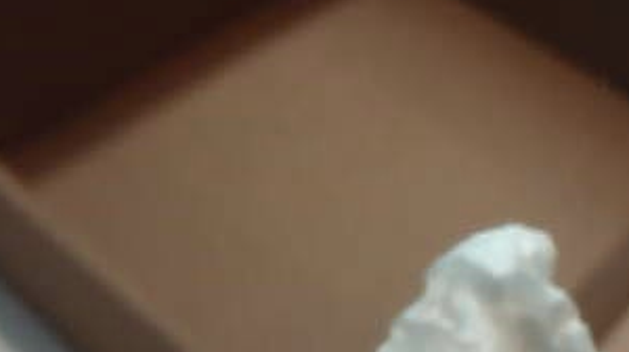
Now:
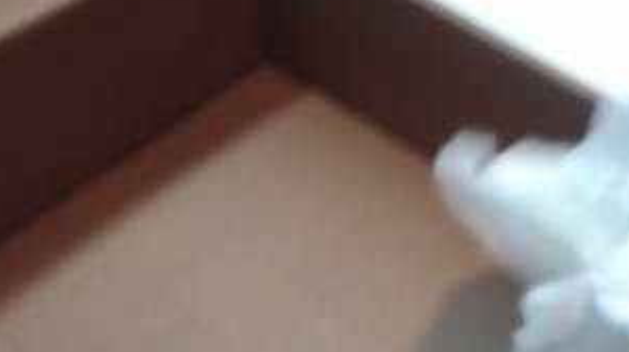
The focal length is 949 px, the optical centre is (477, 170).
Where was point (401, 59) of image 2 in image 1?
out of view
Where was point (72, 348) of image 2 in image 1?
[232, 118]
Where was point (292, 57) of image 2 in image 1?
out of view
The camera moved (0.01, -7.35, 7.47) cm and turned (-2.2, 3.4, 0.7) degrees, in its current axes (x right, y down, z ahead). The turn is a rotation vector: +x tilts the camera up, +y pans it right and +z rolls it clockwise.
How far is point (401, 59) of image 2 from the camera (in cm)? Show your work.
In image 1: out of view, so can't triangulate
Depth ≈ 27.7 cm
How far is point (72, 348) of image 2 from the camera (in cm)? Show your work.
In image 1: (232, 118)
Lens distortion: small
Corrected for the turn = (232, 118) rotated by (2.2, -3.4, -0.7) degrees = (169, 84)
Disparity in y = 84 − 348 = -264 px
Pixels from centre = 84 − 170 = -86 px
Depth = (focal length × move down − pixels from centre × move ahead) / disparity = (949 × (-7.35) − (-86) × 7.47) / (-264) = (-6975.15 − (-642.42)) / (-264) = -6332.73 / (-264) = 24.0 cm
